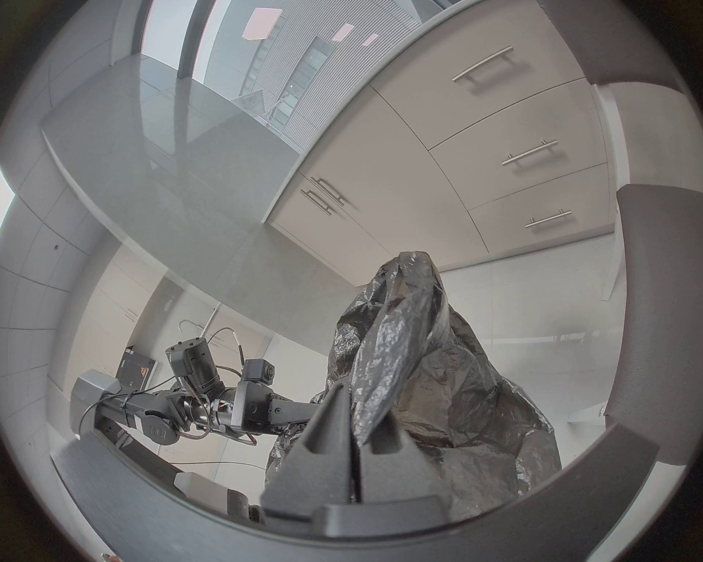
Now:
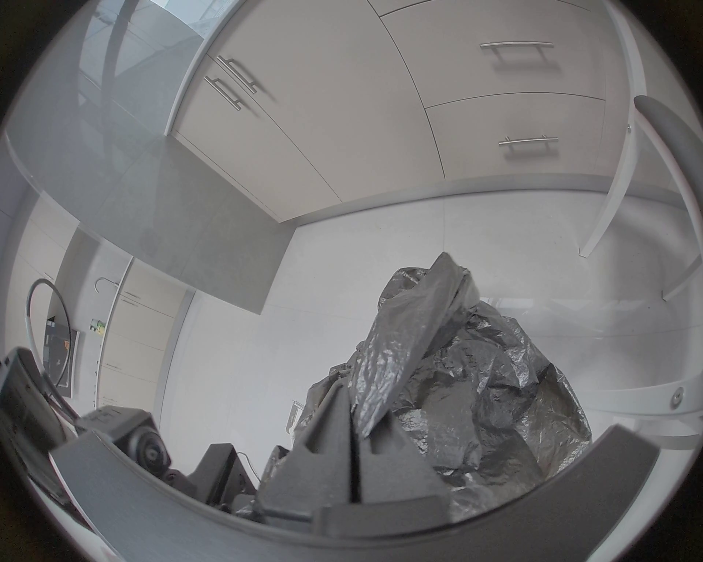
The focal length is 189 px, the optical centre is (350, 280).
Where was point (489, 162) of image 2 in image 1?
[521, 237]
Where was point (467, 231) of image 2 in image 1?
[510, 292]
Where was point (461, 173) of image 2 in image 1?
[501, 248]
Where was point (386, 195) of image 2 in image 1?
[444, 265]
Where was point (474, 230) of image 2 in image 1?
[515, 291]
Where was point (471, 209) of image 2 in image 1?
[513, 272]
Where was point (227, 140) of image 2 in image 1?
[318, 231]
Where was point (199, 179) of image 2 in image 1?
[294, 257]
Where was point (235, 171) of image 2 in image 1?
[323, 251]
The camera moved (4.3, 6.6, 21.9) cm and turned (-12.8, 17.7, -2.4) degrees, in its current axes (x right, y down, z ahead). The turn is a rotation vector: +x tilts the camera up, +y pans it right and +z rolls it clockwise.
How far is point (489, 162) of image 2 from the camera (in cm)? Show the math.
Match in image 1: (521, 237)
Lens distortion: too large to triangulate
Estimated depth ~ 37.5 cm
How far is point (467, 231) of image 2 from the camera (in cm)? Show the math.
Match in image 1: (510, 292)
Lens distortion: too large to triangulate
Estimated depth ~ 49.9 cm
